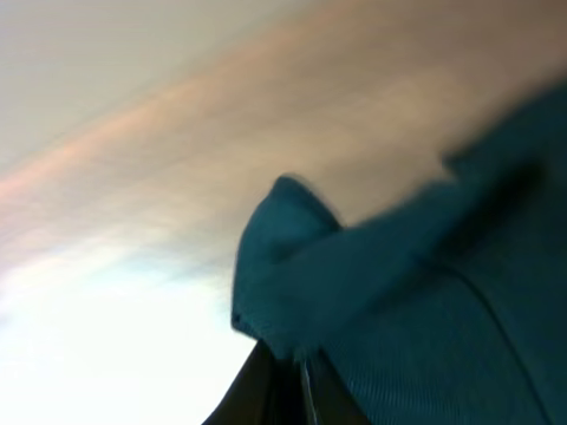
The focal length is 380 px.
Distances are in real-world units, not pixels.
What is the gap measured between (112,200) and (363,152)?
0.910 feet

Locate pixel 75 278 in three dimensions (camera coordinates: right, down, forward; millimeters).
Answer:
(-223, 70, 411)

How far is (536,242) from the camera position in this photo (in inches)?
11.55

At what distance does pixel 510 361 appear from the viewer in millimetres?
294

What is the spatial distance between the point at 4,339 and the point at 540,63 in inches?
23.37

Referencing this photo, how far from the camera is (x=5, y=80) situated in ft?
1.205

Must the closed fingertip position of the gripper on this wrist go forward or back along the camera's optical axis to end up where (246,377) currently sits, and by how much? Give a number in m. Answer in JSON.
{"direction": "back", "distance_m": 0.026}

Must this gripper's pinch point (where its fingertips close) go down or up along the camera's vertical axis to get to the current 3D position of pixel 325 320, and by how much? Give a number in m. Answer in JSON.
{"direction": "down", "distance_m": 0.055}

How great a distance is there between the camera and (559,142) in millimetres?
296

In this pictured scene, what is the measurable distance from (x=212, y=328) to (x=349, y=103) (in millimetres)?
244

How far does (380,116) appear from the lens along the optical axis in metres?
0.350

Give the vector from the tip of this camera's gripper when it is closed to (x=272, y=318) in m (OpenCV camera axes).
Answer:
(-0.010, 0.055, 0.231)

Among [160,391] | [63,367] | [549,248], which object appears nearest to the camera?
[549,248]

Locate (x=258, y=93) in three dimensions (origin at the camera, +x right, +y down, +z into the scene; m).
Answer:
(-0.027, -0.125, 0.404)

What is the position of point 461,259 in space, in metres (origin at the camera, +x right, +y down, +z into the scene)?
(0.144, 0.038, 0.307)

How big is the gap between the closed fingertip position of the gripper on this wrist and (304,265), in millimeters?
235

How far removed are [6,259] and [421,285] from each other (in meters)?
0.464

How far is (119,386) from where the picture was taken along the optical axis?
1.160 ft

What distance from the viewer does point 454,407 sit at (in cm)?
30.1

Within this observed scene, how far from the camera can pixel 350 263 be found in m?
0.319

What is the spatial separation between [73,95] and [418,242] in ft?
1.243

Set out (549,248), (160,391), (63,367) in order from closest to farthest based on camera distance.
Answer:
(549,248)
(160,391)
(63,367)

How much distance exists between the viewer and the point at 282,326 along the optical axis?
0.322 metres

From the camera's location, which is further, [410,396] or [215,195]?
[215,195]

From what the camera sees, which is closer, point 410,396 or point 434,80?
point 410,396

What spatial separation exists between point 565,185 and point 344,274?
0.603 ft

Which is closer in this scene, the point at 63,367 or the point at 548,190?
the point at 548,190
